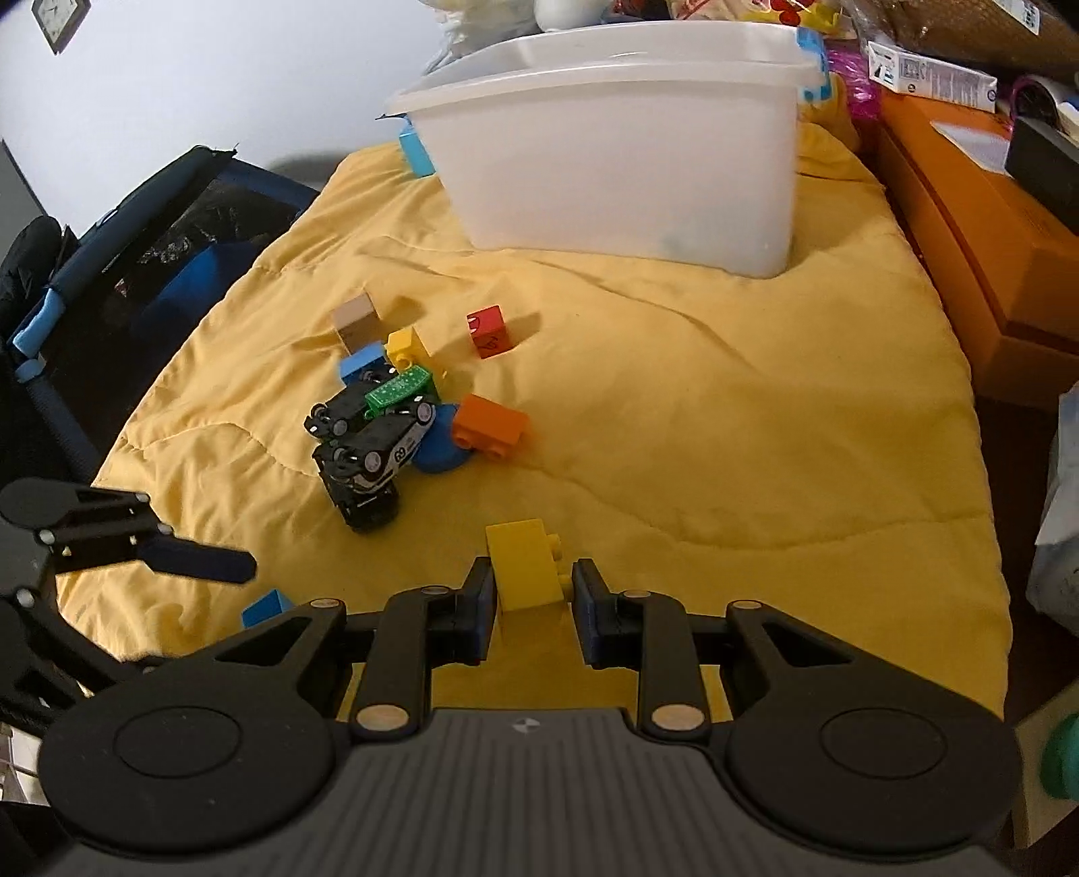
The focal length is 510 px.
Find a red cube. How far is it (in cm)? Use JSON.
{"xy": [487, 331], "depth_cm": 27.7}
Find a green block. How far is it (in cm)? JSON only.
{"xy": [398, 388], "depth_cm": 25.8}
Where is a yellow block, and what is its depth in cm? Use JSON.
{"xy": [525, 564], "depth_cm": 13.7}
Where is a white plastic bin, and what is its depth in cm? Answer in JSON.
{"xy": [628, 156], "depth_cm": 24.4}
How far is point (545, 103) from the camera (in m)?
0.231
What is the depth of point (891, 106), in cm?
26.8
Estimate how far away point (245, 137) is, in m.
0.888
